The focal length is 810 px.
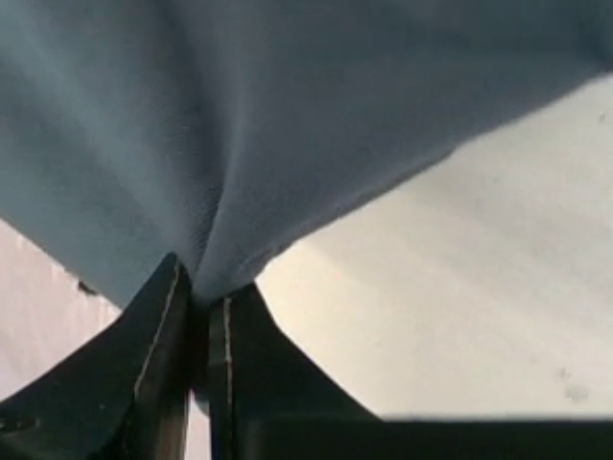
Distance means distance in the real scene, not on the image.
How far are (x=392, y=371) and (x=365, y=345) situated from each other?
13 mm

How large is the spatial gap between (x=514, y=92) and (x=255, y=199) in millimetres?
82

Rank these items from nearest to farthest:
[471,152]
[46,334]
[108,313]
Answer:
[471,152], [108,313], [46,334]

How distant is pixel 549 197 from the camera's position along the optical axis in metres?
0.22

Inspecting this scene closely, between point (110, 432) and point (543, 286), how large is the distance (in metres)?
0.19

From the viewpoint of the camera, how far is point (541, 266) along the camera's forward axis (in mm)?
237

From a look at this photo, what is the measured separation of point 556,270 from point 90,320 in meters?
0.23

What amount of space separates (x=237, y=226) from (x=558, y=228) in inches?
5.05

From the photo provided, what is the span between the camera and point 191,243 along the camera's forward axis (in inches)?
5.10

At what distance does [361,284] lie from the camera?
0.914 ft

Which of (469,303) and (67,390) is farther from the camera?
(469,303)

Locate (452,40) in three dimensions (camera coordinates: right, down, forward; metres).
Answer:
(0.034, -0.044, 0.189)

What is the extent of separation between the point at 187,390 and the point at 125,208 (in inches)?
2.76

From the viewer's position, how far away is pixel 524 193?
0.23 m

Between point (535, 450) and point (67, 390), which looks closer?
point (535, 450)

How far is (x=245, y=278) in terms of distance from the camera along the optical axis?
0.405 ft

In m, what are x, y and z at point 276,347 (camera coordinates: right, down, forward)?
(-0.004, 0.014, 0.097)

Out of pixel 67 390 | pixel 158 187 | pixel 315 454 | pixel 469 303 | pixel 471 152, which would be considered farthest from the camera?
pixel 469 303

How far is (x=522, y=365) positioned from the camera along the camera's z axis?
0.850 ft

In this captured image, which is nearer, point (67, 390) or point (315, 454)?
point (315, 454)

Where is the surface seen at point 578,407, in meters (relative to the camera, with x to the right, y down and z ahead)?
(0.082, 0.053, 0.256)

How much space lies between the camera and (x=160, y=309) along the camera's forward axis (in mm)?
108

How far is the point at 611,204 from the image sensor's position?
216mm
